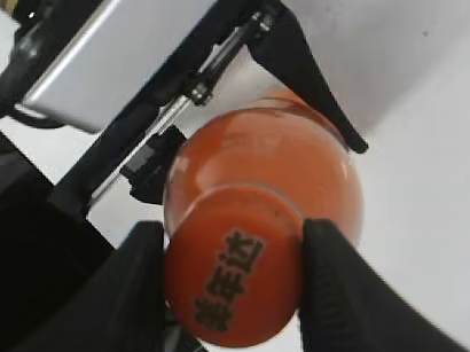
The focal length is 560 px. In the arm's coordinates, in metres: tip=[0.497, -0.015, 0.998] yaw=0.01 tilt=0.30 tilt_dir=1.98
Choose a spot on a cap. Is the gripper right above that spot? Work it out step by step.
Cap: pixel (228, 282)
Spot straight below the gripper: (235, 262)
Gap right in the image ≈ 0.000 m
Gap up in the image ≈ -0.001 m
Image right, in the arm's axes = (cos(yaw), sin(yaw)) = (cos(0.01), sin(0.01)) = (1.000, 0.010)
Image up, in the arm's axes = (-sin(yaw), cos(yaw)) = (-0.010, 1.000)
Move = gap right · image right + gap up · image up = 0.000 · (1.000, 0.010) + (-0.001) · (-0.010, 1.000) = (0.000, -0.001) m
Target = tip + move = (0.497, -0.015) + (0.000, -0.001) = (0.497, -0.016) m
Length of the move = √(0.000² + (-0.001)²) = 0.001 m
Lined up (within 0.02 m)? 0.001 < 0.02, so yes
